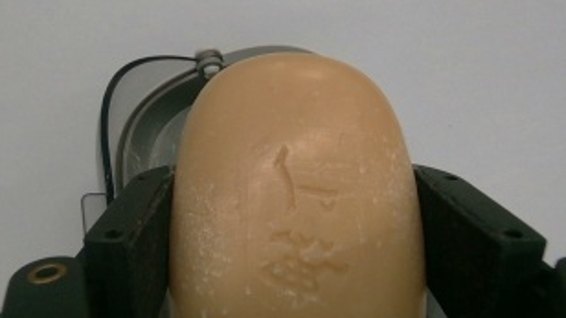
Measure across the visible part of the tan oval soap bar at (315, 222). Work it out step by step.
Actual size ≈ 5.2 cm
Edge pixels: (173, 222), (419, 222)
Size in the image = 419 - 173 = 246 px
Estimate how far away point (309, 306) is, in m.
0.072
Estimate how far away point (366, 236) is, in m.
0.076
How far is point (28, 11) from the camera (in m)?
0.207
